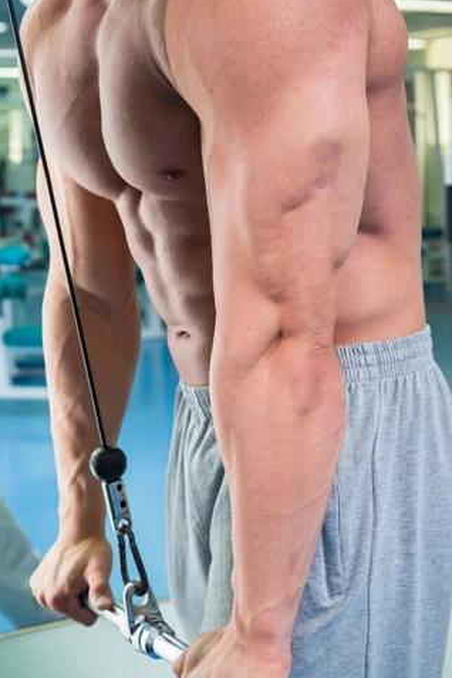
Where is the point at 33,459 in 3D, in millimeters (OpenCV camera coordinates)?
(-393, 247, 2072)

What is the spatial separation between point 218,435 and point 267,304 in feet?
0.49

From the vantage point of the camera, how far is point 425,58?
246cm

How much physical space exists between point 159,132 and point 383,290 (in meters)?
0.31

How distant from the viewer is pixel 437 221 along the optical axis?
260 cm

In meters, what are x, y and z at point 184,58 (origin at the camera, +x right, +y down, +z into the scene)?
(-0.04, -0.26, 0.95)

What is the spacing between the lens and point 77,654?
2.10m

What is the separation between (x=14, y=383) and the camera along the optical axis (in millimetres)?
2046

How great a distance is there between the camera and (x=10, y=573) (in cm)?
206

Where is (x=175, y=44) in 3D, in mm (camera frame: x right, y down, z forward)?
(-48, -278, 956)

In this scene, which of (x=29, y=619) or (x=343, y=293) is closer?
(x=343, y=293)

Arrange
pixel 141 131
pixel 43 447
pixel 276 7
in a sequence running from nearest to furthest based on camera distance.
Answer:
pixel 276 7 → pixel 141 131 → pixel 43 447

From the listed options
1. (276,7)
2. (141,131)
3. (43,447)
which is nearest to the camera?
(276,7)

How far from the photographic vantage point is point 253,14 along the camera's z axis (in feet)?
2.97

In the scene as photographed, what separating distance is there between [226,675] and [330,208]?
1.51 feet

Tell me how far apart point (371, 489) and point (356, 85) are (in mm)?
465

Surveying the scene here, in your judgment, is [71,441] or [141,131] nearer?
[141,131]

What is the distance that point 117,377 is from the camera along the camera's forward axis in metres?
1.48

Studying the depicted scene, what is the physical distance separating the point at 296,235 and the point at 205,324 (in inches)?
14.0

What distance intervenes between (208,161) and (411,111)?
1642 millimetres

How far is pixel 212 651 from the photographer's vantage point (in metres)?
1.03

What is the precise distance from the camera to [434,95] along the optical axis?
98.5 inches
